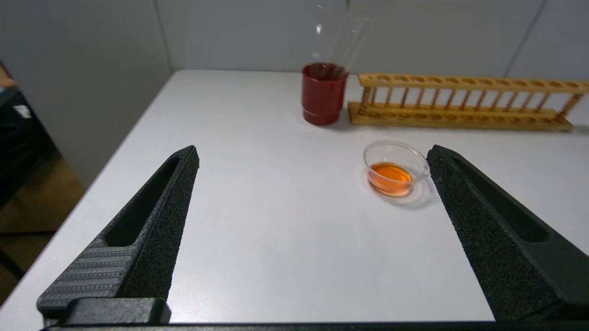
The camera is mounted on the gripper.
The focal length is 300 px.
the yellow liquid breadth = 2 in
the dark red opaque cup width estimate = 3 in
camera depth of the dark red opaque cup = 19 in
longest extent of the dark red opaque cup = 4 in
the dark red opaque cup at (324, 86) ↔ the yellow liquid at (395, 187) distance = 8 in
